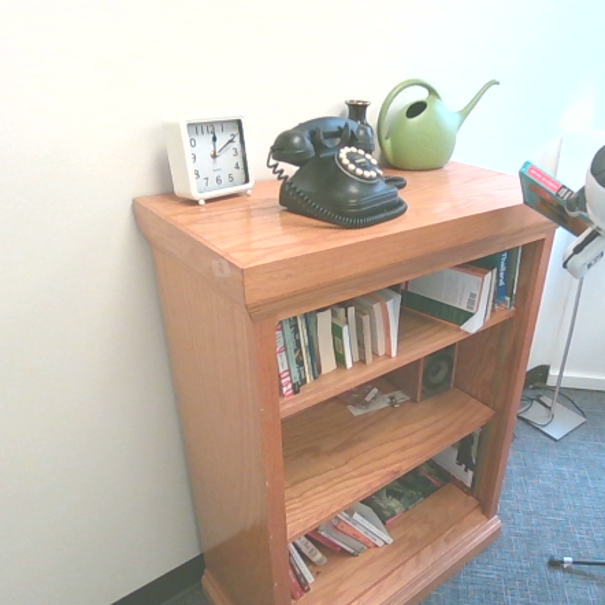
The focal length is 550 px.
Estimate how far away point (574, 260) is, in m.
0.80
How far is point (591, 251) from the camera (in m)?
0.79
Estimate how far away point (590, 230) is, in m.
0.79
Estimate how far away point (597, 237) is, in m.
0.78
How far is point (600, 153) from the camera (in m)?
0.64
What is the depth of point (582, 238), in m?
0.80
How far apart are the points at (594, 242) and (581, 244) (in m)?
0.02
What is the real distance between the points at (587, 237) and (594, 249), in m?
0.02
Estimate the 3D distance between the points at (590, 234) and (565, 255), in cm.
4.9
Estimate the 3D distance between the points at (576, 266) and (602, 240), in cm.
5.0
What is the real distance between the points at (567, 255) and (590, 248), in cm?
3.4
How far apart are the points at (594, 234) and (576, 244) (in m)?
0.03
